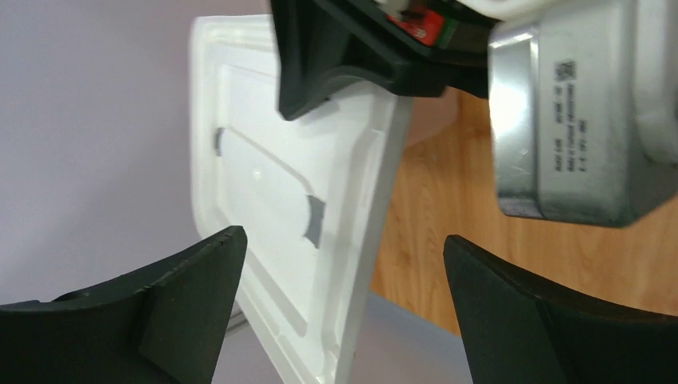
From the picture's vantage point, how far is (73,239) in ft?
1.76

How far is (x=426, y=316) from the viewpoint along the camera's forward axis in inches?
23.11

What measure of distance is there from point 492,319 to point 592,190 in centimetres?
5.0

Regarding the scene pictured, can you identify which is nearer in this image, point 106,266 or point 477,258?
point 477,258

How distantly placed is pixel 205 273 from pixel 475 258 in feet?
0.29

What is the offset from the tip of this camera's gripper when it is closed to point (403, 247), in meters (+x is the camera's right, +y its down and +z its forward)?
(0.099, 0.069, 0.432)

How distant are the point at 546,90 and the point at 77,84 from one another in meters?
0.65

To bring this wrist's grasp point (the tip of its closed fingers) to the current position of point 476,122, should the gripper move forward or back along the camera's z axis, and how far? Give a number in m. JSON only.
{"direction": "forward", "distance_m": 0.262}

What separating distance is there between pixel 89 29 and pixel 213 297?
593 mm

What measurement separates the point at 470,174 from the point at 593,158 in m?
0.39

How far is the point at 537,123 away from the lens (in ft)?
0.23

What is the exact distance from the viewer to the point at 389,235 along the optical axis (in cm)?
60.1

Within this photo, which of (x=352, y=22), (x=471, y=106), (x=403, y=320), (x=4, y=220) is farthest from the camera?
(x=403, y=320)

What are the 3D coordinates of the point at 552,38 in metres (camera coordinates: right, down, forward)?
(0.040, -0.030, 0.066)

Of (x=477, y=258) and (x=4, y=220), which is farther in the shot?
(x=4, y=220)

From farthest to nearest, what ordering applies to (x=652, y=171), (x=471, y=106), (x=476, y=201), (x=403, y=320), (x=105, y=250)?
(x=403, y=320)
(x=105, y=250)
(x=476, y=201)
(x=471, y=106)
(x=652, y=171)

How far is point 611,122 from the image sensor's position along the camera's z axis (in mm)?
61

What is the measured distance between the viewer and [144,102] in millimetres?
571

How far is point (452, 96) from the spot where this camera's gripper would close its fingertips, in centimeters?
33.6

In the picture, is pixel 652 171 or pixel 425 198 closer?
pixel 652 171

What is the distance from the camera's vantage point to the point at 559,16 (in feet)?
0.21

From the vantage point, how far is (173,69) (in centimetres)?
59.1

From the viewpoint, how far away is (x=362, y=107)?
0.14m

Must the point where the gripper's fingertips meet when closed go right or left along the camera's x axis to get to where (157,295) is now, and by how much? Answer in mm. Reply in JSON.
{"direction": "left", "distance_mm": 44}

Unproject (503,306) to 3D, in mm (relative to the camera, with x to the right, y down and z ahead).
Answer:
(43, 30, 93)

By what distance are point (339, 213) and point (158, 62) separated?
0.57 meters

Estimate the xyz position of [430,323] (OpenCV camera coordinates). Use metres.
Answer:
(0.147, 0.220, 0.593)
